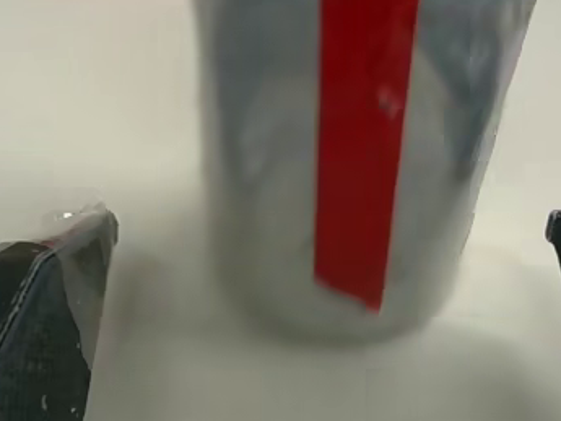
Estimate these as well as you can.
Question: Can you tell how far point 405,345 is from the camera?
Answer: around 0.113 metres

Question: How far does point 558,246 sit from point 348,197?
Answer: around 0.033 metres

Question: Estimate the distance that separates point 59,338 and point 405,345.
Answer: around 0.062 metres

Question: Check whether the distance from the camera to point 378,114 is below 0.1 metres. (yes/no)
Answer: yes

Question: Please determine how far apart point 369,111 and point 272,246 are.
Answer: around 0.032 metres

Question: What's the distance to point 59,338 from the camera position?
Answer: around 0.073 metres

Question: Range to point 272,246?
Answer: around 0.102 metres

Question: So how far away from us is point 369,111 in this picture?
Answer: around 0.078 metres

